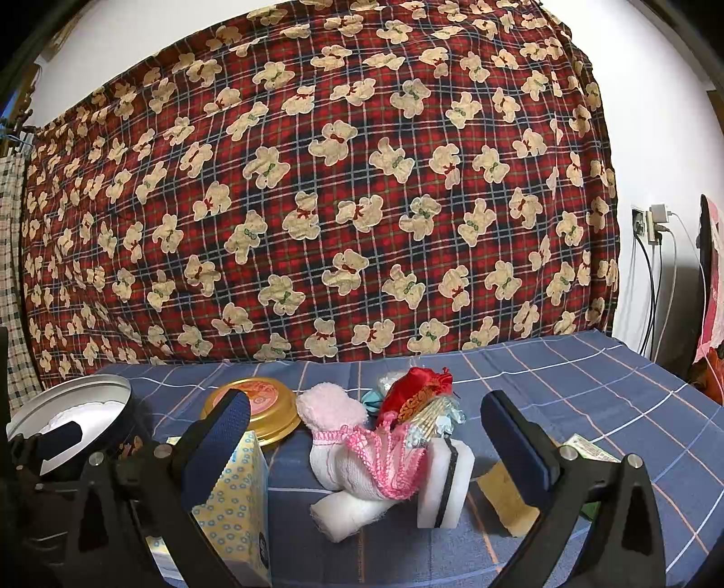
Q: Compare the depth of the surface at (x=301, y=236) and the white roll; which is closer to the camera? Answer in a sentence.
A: The white roll is nearer.
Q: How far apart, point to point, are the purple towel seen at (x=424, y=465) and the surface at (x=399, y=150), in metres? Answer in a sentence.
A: I can't find the purple towel in this picture.
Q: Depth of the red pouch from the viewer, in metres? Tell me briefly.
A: About 0.258 m.
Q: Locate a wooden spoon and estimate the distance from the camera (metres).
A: I can't see the wooden spoon here.
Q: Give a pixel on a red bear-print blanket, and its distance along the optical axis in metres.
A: (x=317, y=204), 0.396 m
